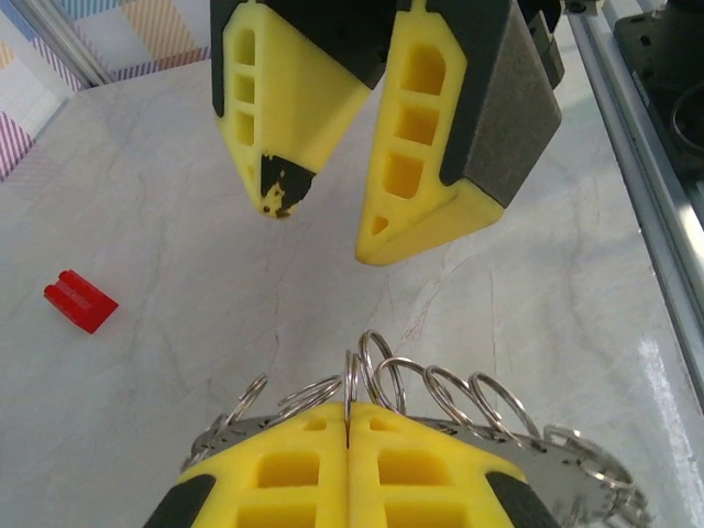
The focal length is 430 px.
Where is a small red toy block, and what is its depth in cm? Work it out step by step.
Location: (86, 307)
Opposite edges: (66, 317), (91, 284)
Size in the image = sqrt((91 - 66)^2 + (317 - 284)^2) = 41 px
True size: about 3.3 cm
Distance = focal length * true size / size in the image = 430 * 3.3 / 41 = 34.6 cm
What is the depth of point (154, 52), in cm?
70.6
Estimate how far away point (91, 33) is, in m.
0.692
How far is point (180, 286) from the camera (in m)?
0.358
